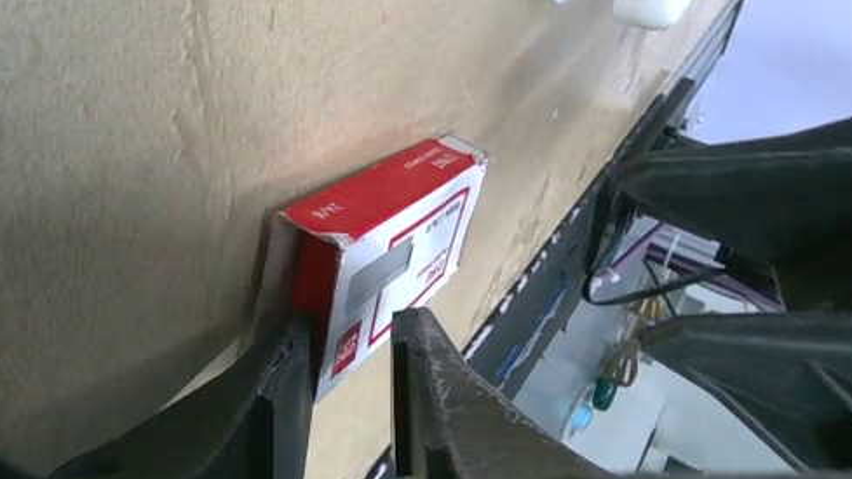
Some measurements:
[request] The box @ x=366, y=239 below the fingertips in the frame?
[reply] No.
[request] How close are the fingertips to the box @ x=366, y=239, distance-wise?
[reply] The fingertips are 1.7 centimetres from the box @ x=366, y=239.
